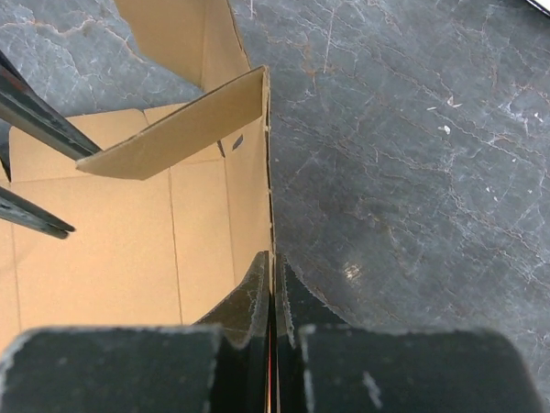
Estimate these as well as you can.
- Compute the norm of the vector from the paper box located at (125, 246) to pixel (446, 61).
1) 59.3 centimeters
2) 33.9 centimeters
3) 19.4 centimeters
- 2
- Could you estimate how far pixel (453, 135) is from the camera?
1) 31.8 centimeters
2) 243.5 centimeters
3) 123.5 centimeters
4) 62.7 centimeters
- 1
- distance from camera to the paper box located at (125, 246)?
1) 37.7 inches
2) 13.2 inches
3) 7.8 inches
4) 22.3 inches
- 2
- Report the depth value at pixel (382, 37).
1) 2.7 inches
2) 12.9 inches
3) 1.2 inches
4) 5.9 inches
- 2
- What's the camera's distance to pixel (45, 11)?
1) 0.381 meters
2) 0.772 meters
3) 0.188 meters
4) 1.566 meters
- 1
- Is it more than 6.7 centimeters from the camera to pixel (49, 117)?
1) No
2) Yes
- 2
